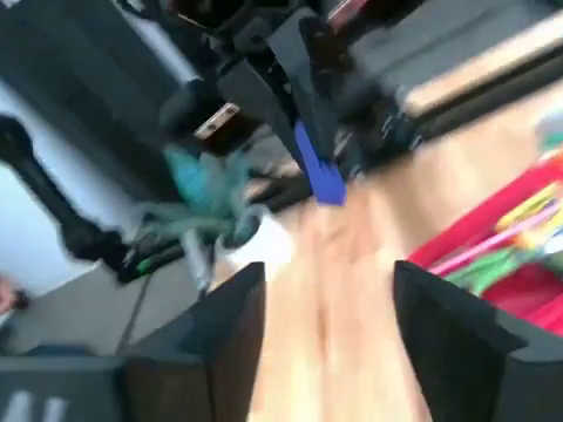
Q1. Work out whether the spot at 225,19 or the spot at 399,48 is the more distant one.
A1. the spot at 399,48

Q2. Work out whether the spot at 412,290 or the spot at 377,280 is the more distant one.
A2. the spot at 377,280

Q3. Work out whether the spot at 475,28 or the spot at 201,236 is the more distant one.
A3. the spot at 475,28

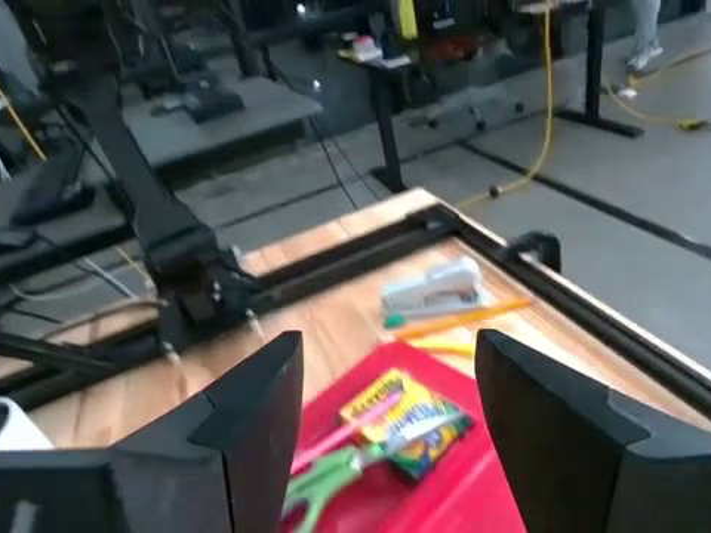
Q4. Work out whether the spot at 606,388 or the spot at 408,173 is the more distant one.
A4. the spot at 408,173

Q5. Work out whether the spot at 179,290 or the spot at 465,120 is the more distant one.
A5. the spot at 465,120

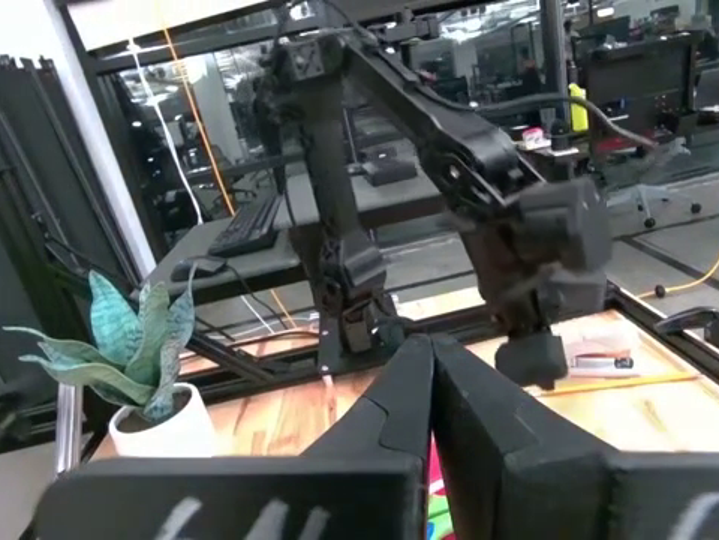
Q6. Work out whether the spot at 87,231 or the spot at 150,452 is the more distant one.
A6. the spot at 87,231

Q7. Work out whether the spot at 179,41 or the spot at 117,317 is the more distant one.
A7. the spot at 179,41

